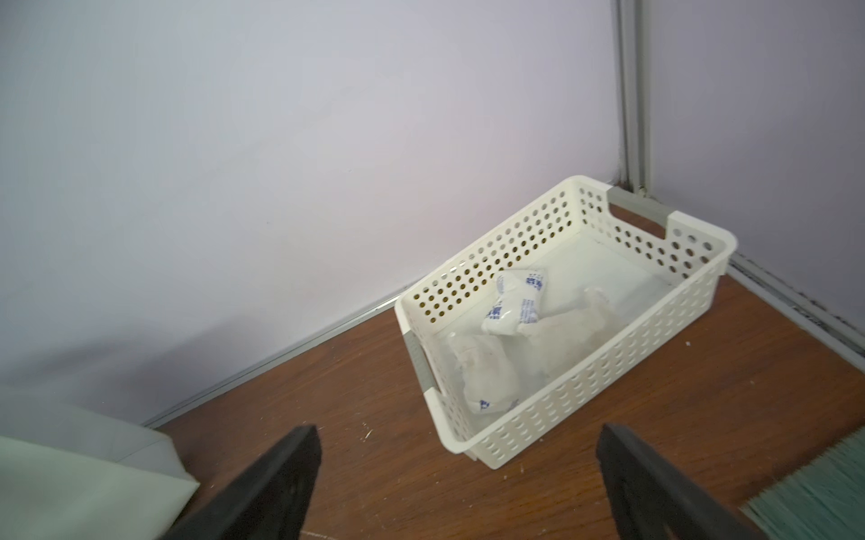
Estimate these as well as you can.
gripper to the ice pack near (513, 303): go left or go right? right
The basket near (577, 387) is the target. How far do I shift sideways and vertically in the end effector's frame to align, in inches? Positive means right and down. (4.4, 4.4)
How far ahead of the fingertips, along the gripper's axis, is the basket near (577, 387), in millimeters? 131
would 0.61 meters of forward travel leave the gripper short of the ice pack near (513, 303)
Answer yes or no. no
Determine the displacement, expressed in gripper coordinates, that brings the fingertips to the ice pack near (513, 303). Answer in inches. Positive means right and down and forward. (3.2, 4.3, 9.9)
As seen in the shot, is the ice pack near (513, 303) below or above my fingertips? above
